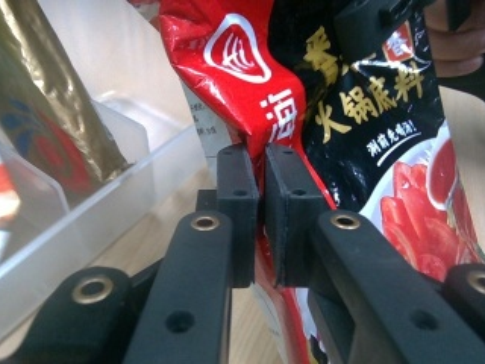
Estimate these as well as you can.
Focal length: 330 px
Query: Of point (125, 47) and the packet @ (369, 114), which sits deeper in the scene?
Result: It would be point (125, 47).
Query: distance from camera to point (226, 273)? Round it.
Result: I'd estimate 6 centimetres.
Query: Depth of point (459, 278) from the viewer? Round it.
Result: Maybe 6 centimetres.
